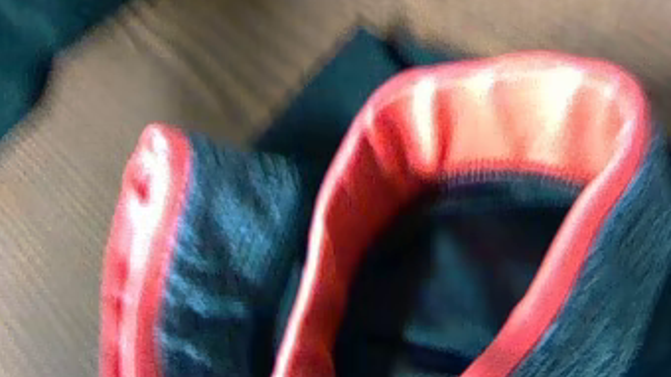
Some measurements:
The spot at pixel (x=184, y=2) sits 35.7 cm from the camera.
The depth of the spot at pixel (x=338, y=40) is 30.6 cm.
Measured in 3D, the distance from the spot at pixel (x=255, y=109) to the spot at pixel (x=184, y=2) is 8.3 cm.
